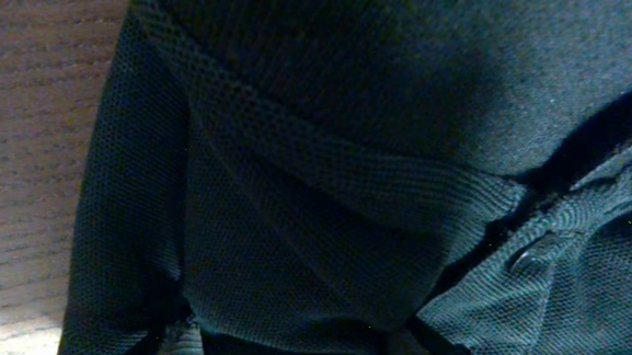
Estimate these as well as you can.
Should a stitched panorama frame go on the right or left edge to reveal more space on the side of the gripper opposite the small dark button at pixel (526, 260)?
left
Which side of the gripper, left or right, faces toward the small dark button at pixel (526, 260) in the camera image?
right
